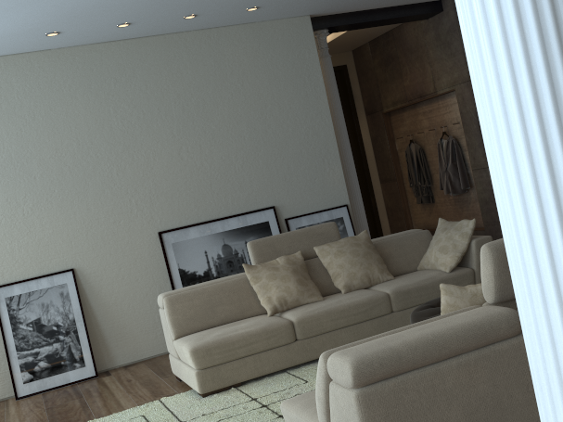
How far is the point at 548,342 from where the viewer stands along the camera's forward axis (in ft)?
3.34

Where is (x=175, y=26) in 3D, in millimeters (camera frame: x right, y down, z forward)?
(-992, -1738, 7754)

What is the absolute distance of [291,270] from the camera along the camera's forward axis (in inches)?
256

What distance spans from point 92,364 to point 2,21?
3.07 meters

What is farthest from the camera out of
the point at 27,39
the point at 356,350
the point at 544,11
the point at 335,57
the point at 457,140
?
the point at 335,57

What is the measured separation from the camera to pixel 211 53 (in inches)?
320

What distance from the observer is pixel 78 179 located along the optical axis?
771 centimetres

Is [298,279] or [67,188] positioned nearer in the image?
[298,279]

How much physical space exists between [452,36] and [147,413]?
5666 millimetres

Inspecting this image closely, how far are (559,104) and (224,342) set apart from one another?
5015 millimetres

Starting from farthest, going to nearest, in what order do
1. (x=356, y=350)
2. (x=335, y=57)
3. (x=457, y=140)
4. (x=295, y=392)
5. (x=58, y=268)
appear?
(x=335, y=57) → (x=457, y=140) → (x=58, y=268) → (x=295, y=392) → (x=356, y=350)

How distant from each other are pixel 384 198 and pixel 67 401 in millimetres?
6217

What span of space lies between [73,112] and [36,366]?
230cm

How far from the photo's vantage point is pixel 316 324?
6.04m

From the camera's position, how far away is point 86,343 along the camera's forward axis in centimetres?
756

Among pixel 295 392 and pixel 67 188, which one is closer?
pixel 295 392

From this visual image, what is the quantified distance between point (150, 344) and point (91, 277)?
32.9 inches

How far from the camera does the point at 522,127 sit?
992 millimetres

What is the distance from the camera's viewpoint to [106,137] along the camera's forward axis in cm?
780

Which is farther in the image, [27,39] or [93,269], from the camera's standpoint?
[93,269]

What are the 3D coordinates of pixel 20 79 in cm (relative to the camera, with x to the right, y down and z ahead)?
(-235, -120, 758)

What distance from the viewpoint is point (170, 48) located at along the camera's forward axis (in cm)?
801

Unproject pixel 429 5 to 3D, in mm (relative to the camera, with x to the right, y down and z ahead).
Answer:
(1702, -2364, 9264)
